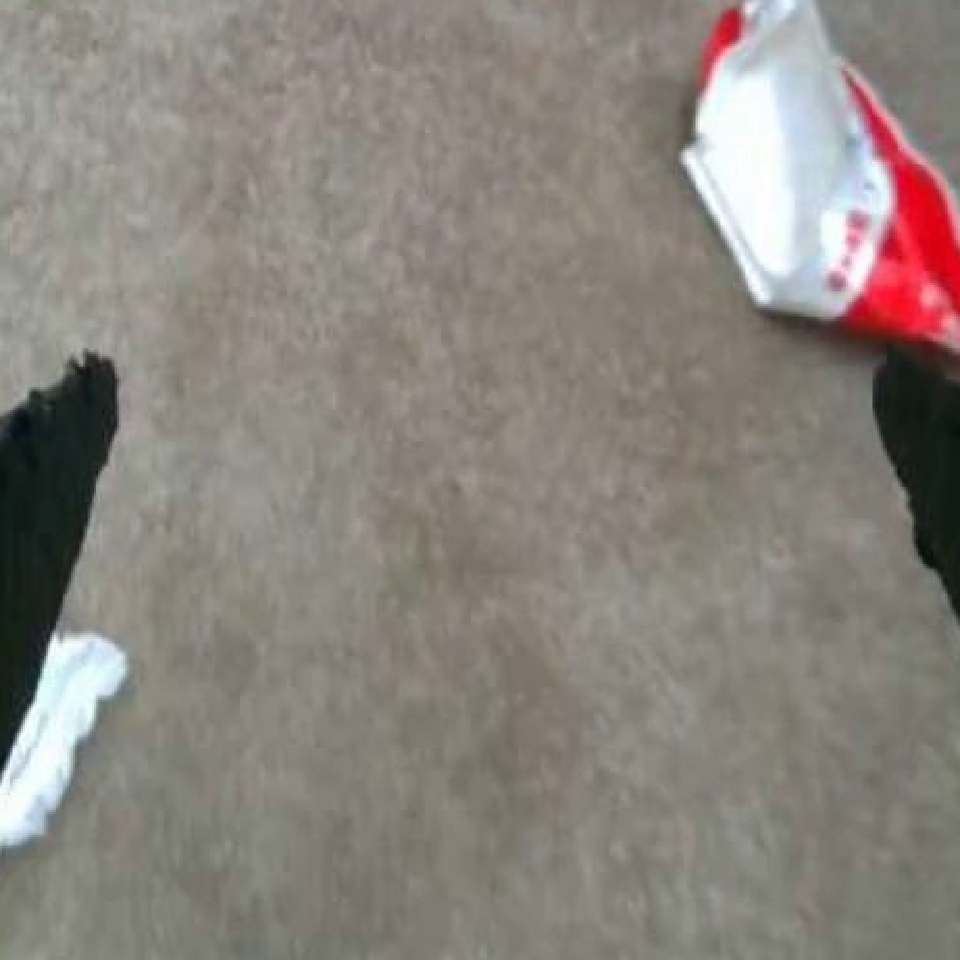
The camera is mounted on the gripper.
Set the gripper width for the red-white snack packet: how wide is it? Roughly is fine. 4 inches
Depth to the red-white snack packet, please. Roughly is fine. 14 inches
